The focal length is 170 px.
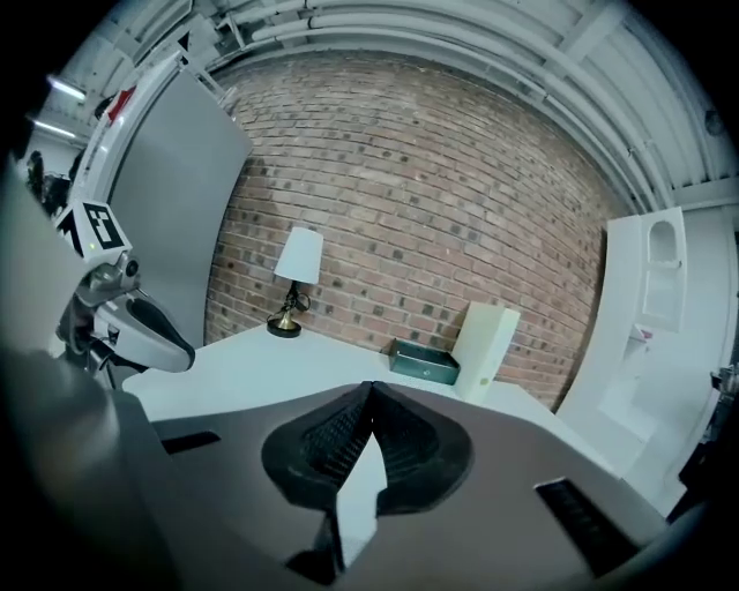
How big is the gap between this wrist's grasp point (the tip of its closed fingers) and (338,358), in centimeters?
50.0

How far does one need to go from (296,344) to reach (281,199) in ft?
2.050

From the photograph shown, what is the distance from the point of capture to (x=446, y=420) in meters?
0.061

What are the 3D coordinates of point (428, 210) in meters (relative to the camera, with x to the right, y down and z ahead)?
(0.240, -0.351, 0.653)

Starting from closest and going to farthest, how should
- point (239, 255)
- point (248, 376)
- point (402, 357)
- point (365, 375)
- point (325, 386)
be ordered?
point (248, 376) → point (325, 386) → point (365, 375) → point (402, 357) → point (239, 255)

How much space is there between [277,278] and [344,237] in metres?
0.340

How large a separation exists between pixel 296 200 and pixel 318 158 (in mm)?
220

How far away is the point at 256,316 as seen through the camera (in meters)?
0.720

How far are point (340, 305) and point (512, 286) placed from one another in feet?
2.551

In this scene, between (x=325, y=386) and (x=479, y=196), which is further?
(x=479, y=196)

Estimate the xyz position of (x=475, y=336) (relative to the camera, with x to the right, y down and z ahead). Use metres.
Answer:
(0.372, 0.144, 0.558)

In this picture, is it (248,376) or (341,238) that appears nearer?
(248,376)

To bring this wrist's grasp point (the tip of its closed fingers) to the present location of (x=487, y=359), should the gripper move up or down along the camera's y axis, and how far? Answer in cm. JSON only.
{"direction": "down", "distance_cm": 13.8}

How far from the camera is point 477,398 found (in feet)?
1.505

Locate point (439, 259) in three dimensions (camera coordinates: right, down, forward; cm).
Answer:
(27.9, -15.0, 67.1)

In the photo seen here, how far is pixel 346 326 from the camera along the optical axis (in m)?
0.709

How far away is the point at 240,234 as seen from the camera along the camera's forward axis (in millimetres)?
686

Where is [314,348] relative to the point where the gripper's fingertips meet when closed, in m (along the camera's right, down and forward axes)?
(-0.190, 0.131, 0.479)

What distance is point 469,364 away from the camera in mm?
528

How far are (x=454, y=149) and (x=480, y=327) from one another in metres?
0.793

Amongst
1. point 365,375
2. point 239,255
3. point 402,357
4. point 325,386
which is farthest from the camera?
point 239,255

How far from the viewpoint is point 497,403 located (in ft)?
1.613

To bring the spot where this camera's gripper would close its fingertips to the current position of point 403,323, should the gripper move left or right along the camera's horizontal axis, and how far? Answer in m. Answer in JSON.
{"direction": "right", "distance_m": 0.142}

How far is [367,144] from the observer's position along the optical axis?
2.074 ft

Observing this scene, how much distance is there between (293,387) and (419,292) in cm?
54.7

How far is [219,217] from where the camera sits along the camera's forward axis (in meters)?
0.603

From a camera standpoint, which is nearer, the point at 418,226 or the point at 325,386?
the point at 325,386
